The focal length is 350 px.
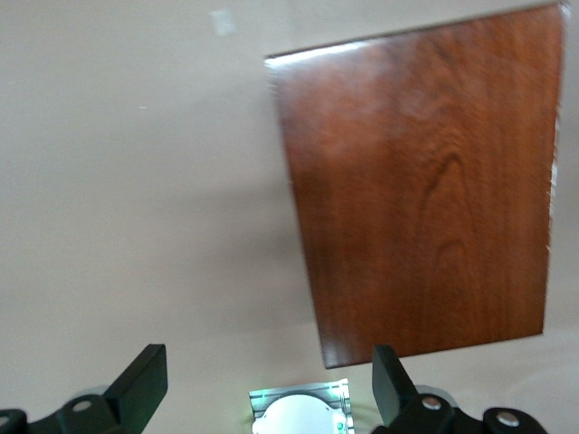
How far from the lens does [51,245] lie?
574 mm

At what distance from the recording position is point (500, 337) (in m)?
0.398

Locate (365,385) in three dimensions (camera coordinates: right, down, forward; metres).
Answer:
(0.144, 0.323, 0.683)

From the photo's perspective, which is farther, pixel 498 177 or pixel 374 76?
pixel 498 177

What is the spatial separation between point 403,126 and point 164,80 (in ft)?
1.156

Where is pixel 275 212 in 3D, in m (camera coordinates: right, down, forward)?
(-0.027, -0.014, 0.561)

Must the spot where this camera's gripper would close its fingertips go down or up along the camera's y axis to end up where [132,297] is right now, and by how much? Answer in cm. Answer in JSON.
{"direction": "down", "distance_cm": 7.0}

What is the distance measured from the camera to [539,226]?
0.354 metres

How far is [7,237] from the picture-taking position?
0.569 meters

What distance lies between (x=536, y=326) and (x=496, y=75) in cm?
28.1

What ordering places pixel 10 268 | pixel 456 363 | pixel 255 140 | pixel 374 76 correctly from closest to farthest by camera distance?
1. pixel 374 76
2. pixel 255 140
3. pixel 10 268
4. pixel 456 363

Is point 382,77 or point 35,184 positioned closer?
point 382,77

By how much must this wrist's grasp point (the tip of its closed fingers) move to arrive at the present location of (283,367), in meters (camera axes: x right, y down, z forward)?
(-0.006, 0.215, 0.496)

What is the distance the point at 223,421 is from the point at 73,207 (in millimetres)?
500

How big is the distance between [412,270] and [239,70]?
14.00 inches

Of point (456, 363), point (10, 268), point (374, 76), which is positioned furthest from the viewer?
point (456, 363)

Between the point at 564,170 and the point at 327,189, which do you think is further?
the point at 564,170

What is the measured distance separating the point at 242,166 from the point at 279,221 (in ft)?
0.339

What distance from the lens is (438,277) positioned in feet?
1.216

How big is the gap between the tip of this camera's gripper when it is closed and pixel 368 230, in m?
0.213

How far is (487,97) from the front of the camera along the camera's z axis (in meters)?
0.312

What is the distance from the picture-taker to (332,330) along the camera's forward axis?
39.1cm

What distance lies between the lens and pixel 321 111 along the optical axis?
314 millimetres

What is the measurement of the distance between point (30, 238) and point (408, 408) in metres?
0.659

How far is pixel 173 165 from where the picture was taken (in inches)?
21.04

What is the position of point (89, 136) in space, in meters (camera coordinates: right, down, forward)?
(-0.303, -0.127, 0.518)

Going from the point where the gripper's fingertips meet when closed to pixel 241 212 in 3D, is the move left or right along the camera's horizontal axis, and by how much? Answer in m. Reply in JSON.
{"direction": "left", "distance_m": 0.071}
